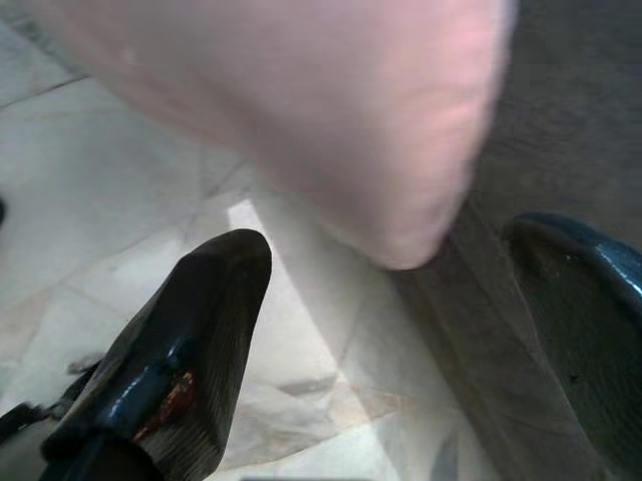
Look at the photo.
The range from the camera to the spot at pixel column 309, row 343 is 679 millimeters.
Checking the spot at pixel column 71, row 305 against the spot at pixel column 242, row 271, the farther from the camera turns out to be the spot at pixel column 71, row 305.
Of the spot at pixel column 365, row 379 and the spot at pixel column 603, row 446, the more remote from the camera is the spot at pixel column 365, row 379.
